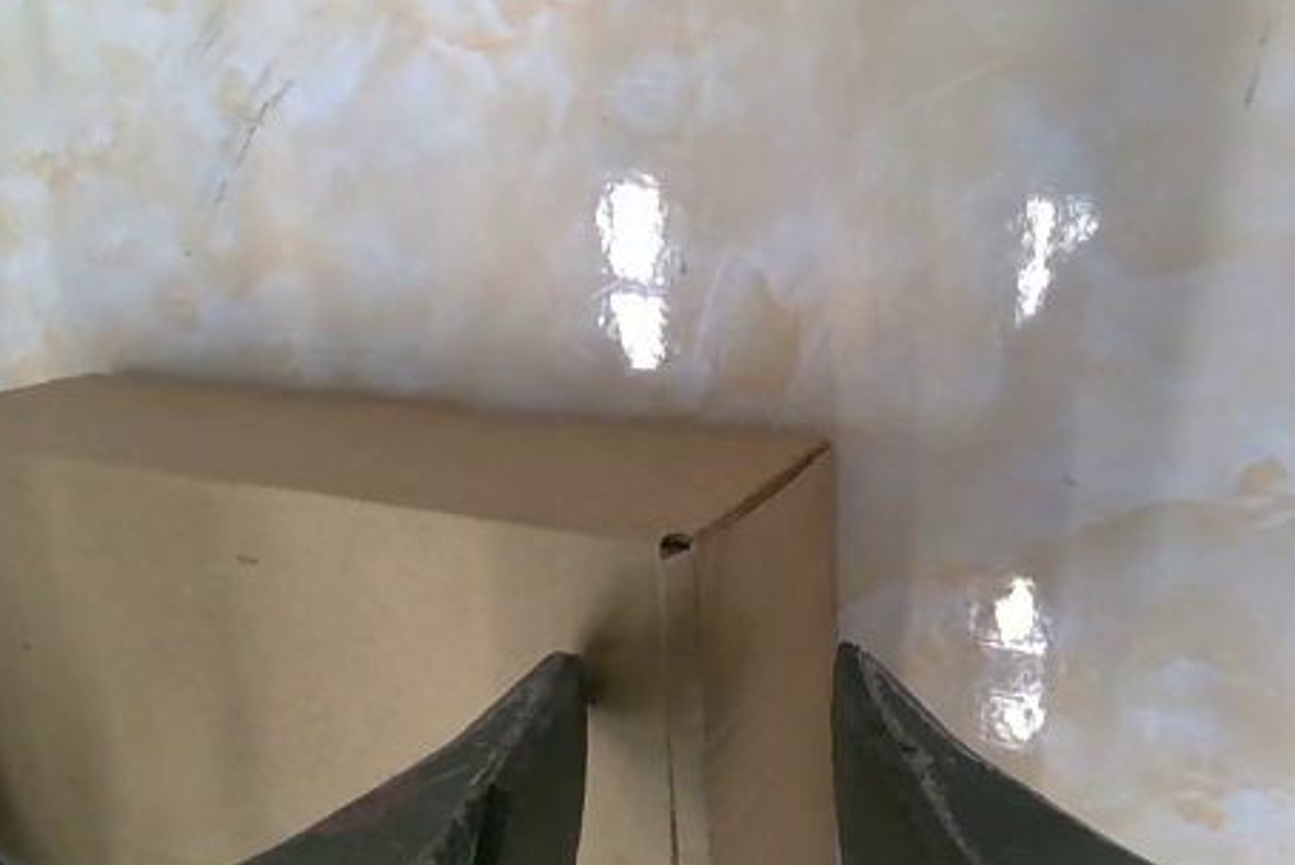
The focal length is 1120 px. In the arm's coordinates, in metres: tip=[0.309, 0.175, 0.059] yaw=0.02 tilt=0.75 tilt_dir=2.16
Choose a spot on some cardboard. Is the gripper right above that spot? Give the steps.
Cardboard: at (203, 606)
Going straight down, the gripper lands at: (710, 675)
Gap right in the picture: about -0.090 m
Gap up in the picture: about -0.004 m
Picture right, in the arm's axes = (cos(yaw), sin(yaw)) = (cos(0.02), sin(0.02)) = (1.000, 0.020)
Picture up, in the arm's axes = (-sin(yaw), cos(yaw)) = (-0.020, 1.000)
Move = gap right * picture right + gap up * picture up = -0.090 * (1.000, 0.020) + (-0.004) * (-0.020, 1.000) = (-0.090, -0.006) m
New position = tip + move = (0.309, 0.175) + (-0.090, -0.006) = (0.219, 0.169) m
Distance to move = sqrt((-0.090)^2 + (-0.006)^2) = 0.090 m
Lined up (within 0.02 m)? 0.090 >= 0.02, so no
